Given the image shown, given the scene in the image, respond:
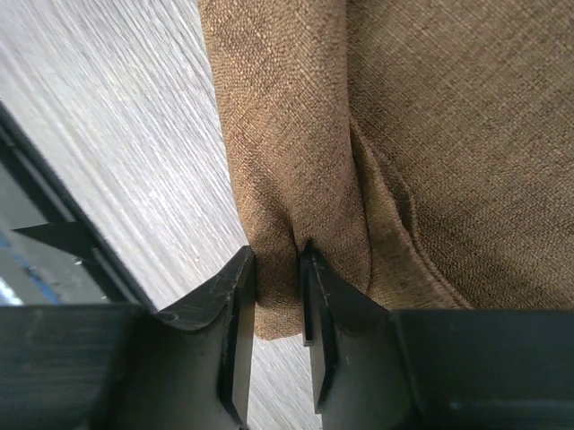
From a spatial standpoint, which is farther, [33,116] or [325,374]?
[33,116]

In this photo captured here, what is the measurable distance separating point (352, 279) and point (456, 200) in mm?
47

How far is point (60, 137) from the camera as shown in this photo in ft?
0.608

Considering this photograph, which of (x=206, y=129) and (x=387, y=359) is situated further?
(x=206, y=129)

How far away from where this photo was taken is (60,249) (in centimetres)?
22.5

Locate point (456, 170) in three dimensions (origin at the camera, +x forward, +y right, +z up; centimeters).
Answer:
(11.7, 5.6, 1.5)

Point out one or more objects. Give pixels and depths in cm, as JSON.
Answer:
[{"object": "napkin", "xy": [295, 134], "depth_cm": 10.6}]

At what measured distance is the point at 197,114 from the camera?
146mm

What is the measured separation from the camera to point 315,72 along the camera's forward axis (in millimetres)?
99

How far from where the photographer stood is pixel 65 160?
192 millimetres

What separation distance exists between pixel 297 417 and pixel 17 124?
240 mm

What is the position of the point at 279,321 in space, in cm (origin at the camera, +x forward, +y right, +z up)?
(14.3, -0.4, -4.3)

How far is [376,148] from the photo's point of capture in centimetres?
12.2

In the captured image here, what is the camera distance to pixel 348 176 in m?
0.118

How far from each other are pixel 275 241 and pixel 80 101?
0.123 meters

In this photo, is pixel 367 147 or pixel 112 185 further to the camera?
pixel 112 185

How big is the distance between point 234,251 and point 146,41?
0.326 ft

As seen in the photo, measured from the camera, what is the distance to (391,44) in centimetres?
10.8
